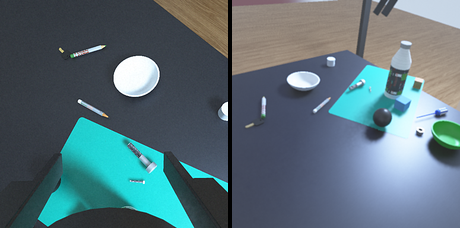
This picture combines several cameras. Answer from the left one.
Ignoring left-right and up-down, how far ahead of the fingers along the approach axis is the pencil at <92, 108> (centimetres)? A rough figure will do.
29 cm ahead.
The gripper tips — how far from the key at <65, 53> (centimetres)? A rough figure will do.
43 cm, roughly.
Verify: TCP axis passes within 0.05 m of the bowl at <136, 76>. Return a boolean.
false
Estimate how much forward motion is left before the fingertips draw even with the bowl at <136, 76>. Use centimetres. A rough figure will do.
Approximately 30 cm.
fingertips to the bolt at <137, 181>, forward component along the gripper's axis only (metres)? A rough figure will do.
About 0.19 m.
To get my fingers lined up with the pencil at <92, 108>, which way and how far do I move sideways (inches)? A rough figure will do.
It's 2 in left.
